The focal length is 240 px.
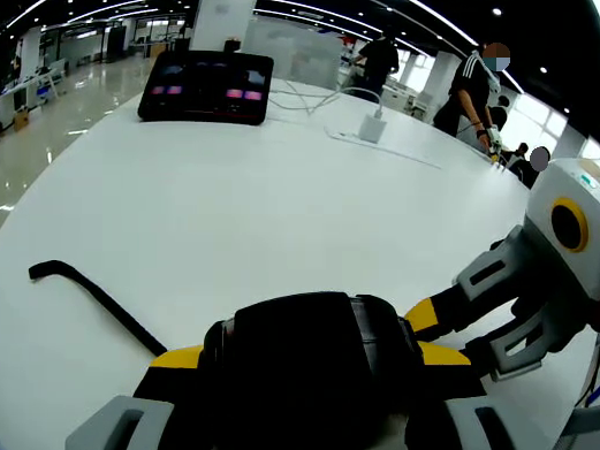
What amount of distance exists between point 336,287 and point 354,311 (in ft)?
0.376

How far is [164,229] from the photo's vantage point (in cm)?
18.5

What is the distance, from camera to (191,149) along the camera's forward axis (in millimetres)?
291

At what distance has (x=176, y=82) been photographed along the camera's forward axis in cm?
33.5

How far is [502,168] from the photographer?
1077mm

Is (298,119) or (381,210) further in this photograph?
(298,119)

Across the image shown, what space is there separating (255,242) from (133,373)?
0.460ft

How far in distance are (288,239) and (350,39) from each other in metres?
6.346

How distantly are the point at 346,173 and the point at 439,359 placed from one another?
290 mm

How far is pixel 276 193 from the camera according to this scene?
10.19 inches

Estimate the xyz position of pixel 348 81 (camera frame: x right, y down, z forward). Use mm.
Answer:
(554, -1751, 2536)

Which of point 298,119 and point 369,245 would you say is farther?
point 298,119

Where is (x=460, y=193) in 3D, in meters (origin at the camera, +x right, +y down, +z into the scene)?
(0.332, -0.069, 0.426)

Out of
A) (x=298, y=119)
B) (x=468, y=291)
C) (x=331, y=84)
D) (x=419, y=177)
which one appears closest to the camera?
(x=468, y=291)

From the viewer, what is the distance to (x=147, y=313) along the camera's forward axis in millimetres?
131

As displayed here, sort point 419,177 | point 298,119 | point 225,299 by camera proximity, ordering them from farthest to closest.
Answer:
1. point 298,119
2. point 419,177
3. point 225,299

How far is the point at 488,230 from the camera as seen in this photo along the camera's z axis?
0.345 metres

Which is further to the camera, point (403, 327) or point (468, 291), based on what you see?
point (468, 291)

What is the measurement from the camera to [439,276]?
0.731ft

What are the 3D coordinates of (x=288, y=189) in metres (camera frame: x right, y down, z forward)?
(-0.013, -0.040, 0.270)

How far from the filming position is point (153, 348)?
0.339ft

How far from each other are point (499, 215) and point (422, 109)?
5.542 meters

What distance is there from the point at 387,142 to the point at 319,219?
38.3cm
